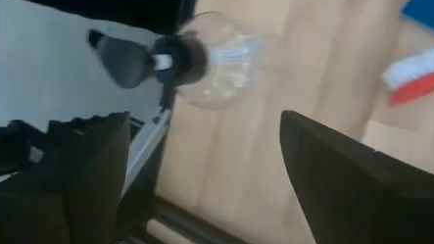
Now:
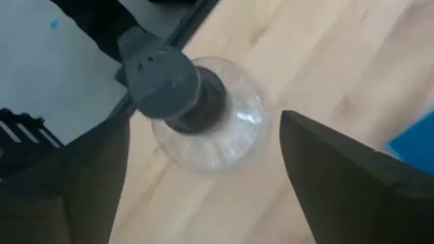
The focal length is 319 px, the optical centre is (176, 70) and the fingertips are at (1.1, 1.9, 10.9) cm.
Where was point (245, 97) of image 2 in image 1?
[226, 40]
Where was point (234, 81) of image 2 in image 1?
[221, 29]
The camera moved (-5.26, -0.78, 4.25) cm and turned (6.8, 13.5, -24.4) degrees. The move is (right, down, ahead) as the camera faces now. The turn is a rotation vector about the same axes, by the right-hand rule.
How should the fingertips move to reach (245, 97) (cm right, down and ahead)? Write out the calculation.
Match in image 1: (226, 40)
Lens distortion: small
Without the rotation = (226, 40) rotated by (-6.8, -13.5, 24.4) degrees = (152, 84)
Parallax in x = 152 − 245 = -93 px
Pixels from centre = 152 − 176 = -24 px
Depth = (focal length × move right − pixels from centre × move ahead) / parallax = (319 × (-5.26) − (-24) × 4.25) / (-93) = (-1677.94 − (-102)) / (-93) = -1575.94 / (-93) = 16.9 cm
Right of the camera = (x − centre x) × depth / focal length = (245 − 176) × 16.9 / 319 = 3.7 cm
Down from the camera = (y − centre y) × depth / focal length = (97 − 70) × 16.9 / 319 = 1.4 cm
Offset = (right, down, depth) − fingertips = (3.7, 1.4, 16.9) − (1.1, 1.9, 10.9) = (2.6, -0.5, 6.0) cm
Would closing now pinch that exact spot? no
